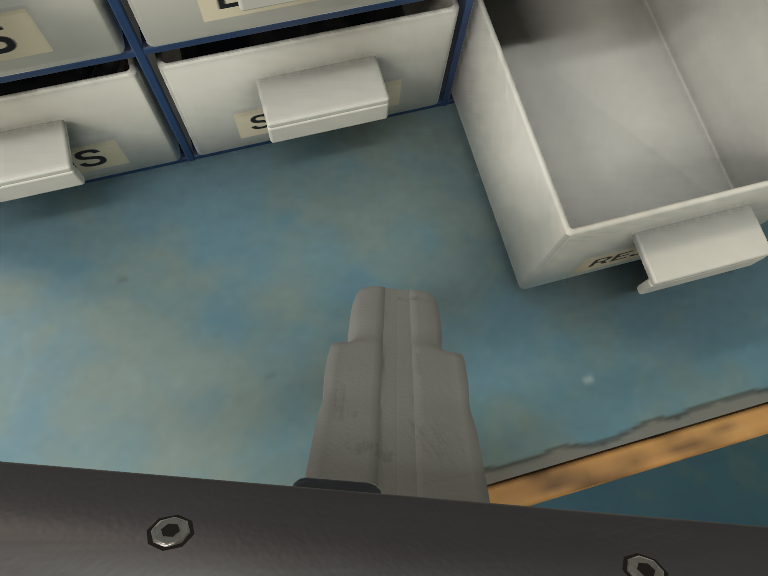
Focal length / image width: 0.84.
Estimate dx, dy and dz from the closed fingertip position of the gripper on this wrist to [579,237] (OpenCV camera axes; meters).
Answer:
(0.054, -0.023, 0.021)

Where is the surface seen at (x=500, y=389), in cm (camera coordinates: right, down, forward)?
(4.0, 3.5, 22.4)

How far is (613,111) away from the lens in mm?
253

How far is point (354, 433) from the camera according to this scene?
0.344 feet

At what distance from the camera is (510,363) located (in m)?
0.227

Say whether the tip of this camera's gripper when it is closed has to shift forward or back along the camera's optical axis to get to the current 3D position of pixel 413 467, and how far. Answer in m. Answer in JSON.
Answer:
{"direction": "back", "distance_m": 0.064}

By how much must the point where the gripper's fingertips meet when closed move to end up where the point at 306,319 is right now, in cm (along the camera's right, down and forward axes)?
(-3.0, 0.2, 6.4)

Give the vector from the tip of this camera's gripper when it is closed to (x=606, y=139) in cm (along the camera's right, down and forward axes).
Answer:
(8.3, -6.6, 8.5)

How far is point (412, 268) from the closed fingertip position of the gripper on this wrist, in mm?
74

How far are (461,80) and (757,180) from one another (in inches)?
4.42

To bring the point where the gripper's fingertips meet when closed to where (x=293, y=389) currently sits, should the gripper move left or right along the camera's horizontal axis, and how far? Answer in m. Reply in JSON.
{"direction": "left", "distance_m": 0.033}

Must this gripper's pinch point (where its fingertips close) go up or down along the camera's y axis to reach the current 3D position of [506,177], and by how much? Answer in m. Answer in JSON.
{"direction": "up", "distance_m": 0.046}

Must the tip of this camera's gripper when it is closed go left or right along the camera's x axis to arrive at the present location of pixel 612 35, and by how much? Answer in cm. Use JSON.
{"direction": "right", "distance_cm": 9.1}

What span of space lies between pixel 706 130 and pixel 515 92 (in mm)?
104

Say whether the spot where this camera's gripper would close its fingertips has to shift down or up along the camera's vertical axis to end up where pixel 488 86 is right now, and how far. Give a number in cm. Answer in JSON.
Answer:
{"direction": "up", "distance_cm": 7.5}

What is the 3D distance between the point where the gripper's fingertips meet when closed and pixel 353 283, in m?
0.071

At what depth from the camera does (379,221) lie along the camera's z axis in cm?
24.0

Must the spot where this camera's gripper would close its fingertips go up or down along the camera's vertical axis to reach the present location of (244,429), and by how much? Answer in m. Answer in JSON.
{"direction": "down", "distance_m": 0.038}

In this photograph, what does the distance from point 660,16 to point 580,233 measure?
0.137m

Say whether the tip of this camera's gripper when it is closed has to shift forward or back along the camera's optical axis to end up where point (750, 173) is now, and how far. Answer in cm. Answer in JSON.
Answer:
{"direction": "forward", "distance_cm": 7.1}
